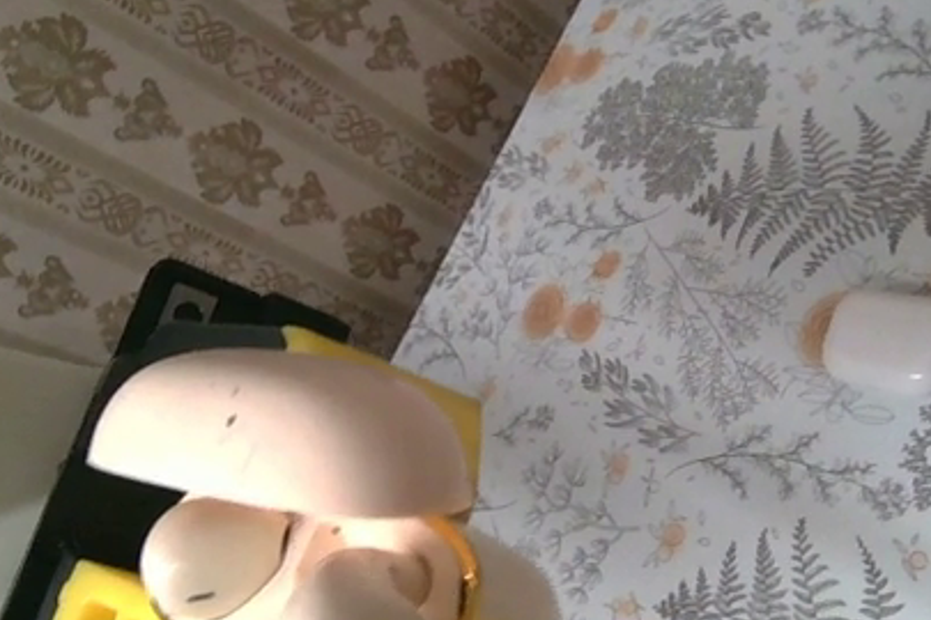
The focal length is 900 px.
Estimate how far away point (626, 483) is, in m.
0.490
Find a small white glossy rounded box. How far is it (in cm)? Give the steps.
Location: (890, 341)
Edges: (887, 392), (899, 294)
Apparent size = √((899 - 887)² + (392 - 294)²) = 99 px
Physical size ≈ 4.4 cm
Distance from the camera = focal length × physical size / apparent size = 900 × 4.4 / 99 = 40.0 cm
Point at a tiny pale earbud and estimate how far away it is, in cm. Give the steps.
Location: (210, 552)
Edges: (218, 501), (218, 616)
Apparent size = 616 - 501 = 115 px
Physical size ≈ 1.3 cm
Distance from the camera = focal length × physical size / apparent size = 900 × 1.3 / 115 = 10.2 cm
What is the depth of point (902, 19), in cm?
47.8
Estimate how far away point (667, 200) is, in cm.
55.5
